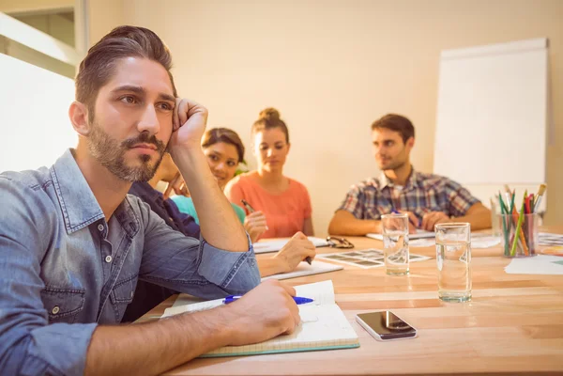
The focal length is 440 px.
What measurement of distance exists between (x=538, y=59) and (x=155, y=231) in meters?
3.11

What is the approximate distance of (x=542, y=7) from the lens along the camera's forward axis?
3.38 metres

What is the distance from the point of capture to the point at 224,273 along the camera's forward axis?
1032 millimetres

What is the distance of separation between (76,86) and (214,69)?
10.2 feet

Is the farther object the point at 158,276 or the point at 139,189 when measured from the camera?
the point at 139,189

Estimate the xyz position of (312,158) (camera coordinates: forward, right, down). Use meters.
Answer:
(3.87, 0.27, -0.26)

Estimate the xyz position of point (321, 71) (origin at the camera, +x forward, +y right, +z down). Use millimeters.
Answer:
(3850, 346, -1006)

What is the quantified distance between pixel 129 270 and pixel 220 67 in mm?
3254

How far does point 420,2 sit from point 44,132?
300 centimetres

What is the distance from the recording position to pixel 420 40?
3.64 m

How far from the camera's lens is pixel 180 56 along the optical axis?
4047 mm

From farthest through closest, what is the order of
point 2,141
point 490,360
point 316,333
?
1. point 2,141
2. point 316,333
3. point 490,360

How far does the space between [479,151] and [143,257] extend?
2.87 m

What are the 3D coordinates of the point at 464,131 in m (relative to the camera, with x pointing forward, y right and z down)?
(3.34, 1.37, -0.43)

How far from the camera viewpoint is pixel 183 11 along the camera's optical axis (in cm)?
401

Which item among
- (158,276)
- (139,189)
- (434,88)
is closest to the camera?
(158,276)

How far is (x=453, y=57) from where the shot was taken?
3.40m

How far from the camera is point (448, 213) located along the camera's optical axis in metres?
2.90

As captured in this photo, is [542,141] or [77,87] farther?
[542,141]

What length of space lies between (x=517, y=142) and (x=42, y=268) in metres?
3.22

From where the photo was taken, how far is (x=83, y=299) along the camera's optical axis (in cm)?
87

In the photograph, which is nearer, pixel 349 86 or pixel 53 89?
pixel 53 89

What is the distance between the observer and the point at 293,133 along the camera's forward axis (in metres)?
3.90
